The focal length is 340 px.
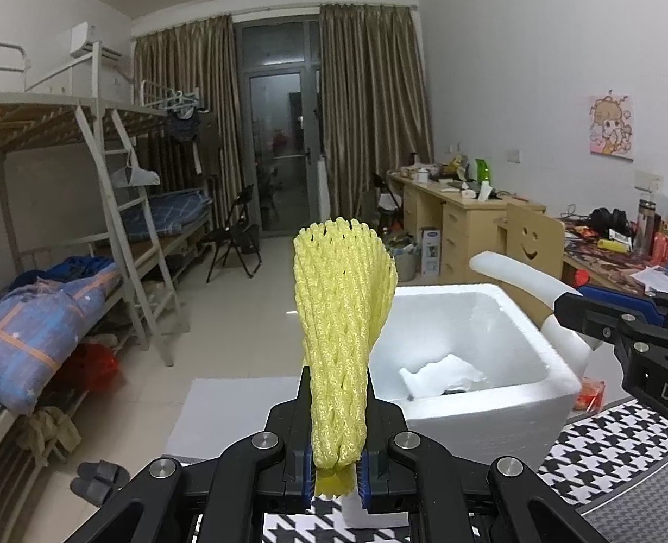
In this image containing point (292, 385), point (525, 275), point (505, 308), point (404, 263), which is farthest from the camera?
point (404, 263)

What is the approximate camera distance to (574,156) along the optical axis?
53.51 inches

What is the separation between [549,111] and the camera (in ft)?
4.852

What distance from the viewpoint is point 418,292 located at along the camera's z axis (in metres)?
0.325

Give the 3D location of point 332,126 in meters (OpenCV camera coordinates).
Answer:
(-0.014, -1.543, 3.341)

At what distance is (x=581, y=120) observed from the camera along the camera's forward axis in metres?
1.229

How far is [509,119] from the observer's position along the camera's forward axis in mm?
1917

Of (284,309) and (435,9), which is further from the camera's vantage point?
(435,9)

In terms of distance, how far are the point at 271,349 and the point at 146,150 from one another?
2.892 m

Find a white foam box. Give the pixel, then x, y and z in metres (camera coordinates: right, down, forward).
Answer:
(489, 411), at (0.093, 0.083, 0.173)

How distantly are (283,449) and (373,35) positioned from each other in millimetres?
3948

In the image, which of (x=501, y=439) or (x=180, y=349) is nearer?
(x=501, y=439)

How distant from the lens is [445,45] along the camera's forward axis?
2.569m

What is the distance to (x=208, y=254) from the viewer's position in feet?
10.894

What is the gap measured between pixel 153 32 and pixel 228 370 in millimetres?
3786

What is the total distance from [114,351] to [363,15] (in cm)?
384.6

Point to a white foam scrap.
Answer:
(440, 373)

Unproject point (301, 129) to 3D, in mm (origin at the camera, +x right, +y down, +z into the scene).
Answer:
(-358, -1587, 3497)

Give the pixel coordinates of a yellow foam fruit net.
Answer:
(340, 324)

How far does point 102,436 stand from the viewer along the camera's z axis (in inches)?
43.57
